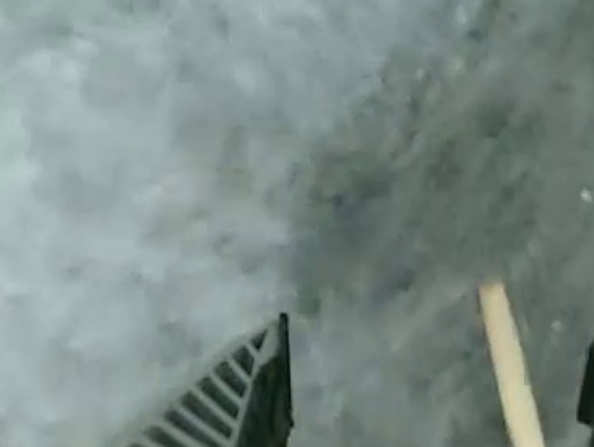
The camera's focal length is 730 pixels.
Prompt: Depth of pixel (174,337) from the viewer? Roughly is fine. Reply in plain English.
Response: Around 0.13 m.

Prompt: the depth at pixel (427,142)? Roughly is fine. Reply in plain English.
Response: Roughly 0.12 m.

Prompt: Where along the depth axis is the stick @ (525,436), counting from the camera? Roughly is fine. Reply in plain English.
Response: Roughly 0.14 m from the viewpoint.

Prompt: Let me know the depth of pixel (286,90). Roughly is fine. Reply in plain English.
Response: Close to 0.12 m.

